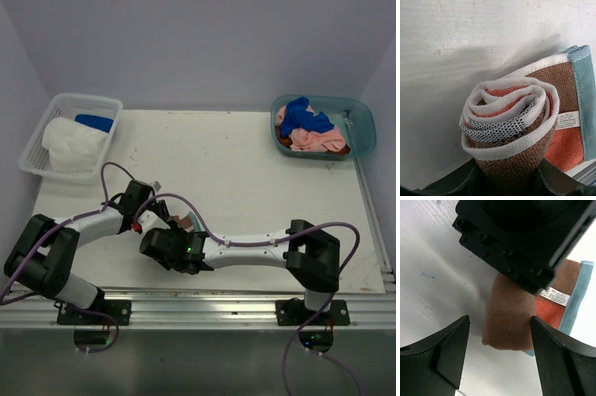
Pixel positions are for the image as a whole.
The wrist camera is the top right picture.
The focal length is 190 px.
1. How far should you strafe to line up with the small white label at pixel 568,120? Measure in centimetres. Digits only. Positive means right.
4.8
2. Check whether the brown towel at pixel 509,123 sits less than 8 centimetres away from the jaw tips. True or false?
True
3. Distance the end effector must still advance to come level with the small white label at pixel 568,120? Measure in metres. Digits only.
0.019
